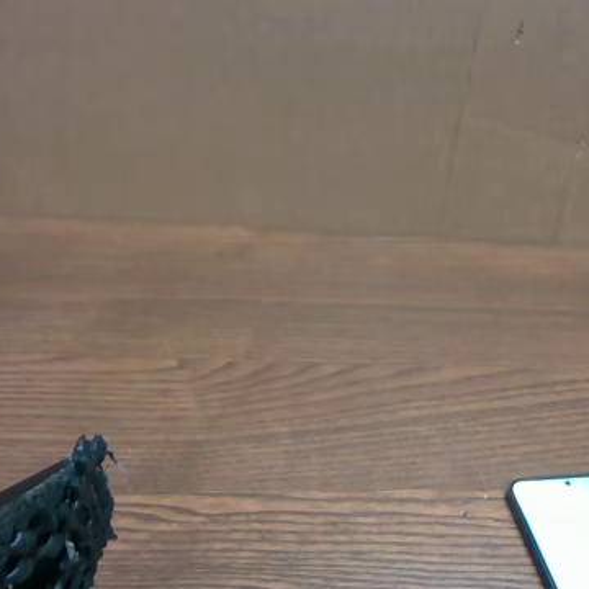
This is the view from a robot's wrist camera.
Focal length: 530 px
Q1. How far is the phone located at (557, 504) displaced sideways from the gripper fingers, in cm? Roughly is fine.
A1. 11 right

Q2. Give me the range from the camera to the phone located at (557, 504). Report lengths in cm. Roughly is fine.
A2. 30

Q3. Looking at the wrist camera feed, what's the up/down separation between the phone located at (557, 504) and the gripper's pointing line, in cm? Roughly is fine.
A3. 17 down

